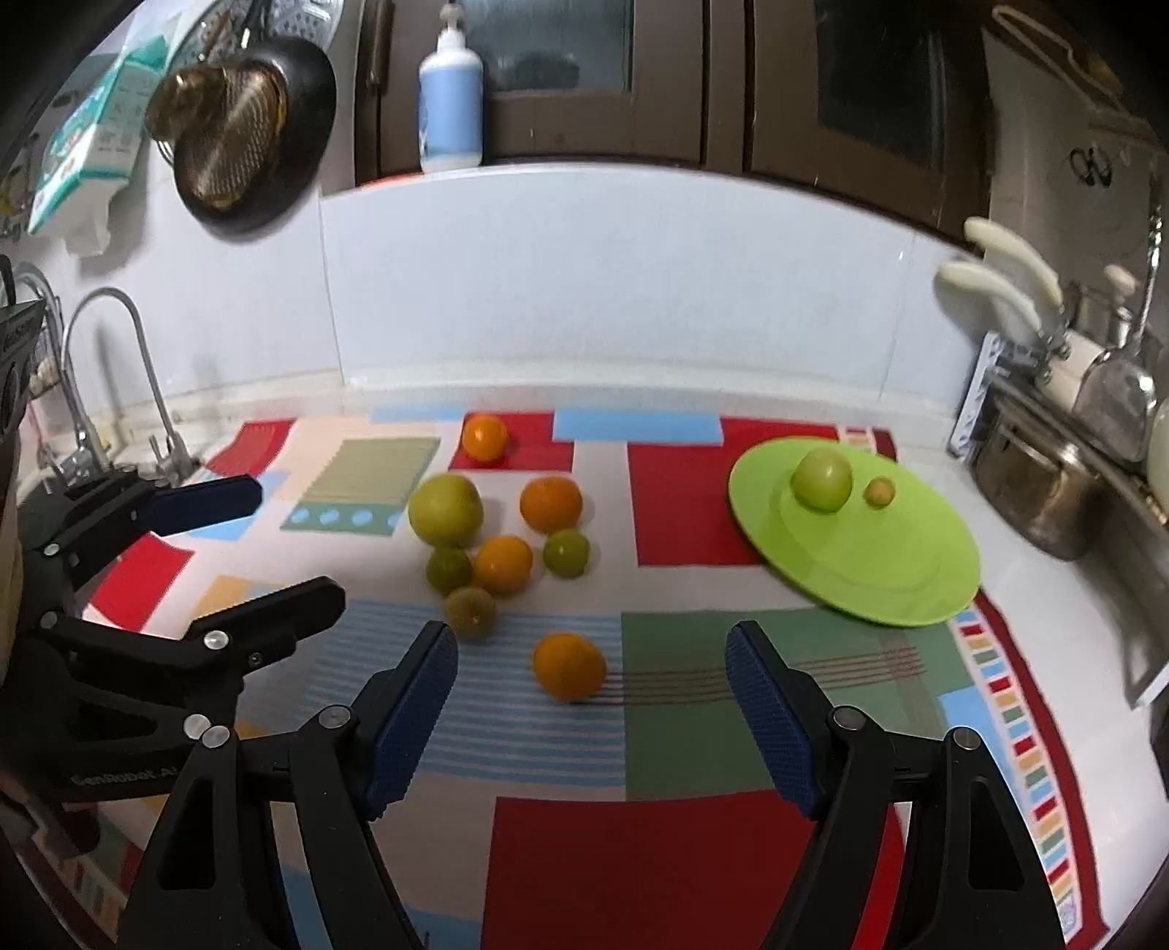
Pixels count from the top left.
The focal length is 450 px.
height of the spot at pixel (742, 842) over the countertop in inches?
It's 0.0 inches up.
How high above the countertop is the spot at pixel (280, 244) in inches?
Its height is 8.2 inches.
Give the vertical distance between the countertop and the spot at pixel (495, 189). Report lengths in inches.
Its height is 8.8 inches.
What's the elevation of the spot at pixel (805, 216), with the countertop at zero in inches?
It's 8.7 inches up.
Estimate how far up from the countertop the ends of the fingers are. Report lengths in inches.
The tips are 3.7 inches up.
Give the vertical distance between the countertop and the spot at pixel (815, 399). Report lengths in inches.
It's 1.6 inches up.
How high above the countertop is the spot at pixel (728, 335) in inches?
Its height is 3.6 inches.
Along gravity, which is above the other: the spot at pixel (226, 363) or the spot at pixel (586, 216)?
The spot at pixel (586, 216) is higher.
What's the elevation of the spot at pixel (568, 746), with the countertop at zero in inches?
It's 0.0 inches up.
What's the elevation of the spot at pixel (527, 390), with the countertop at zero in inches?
It's 1.3 inches up.
